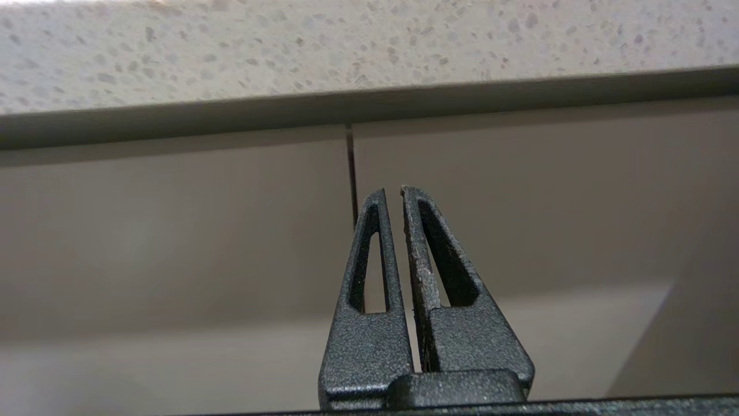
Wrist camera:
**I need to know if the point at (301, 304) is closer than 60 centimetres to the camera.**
Yes

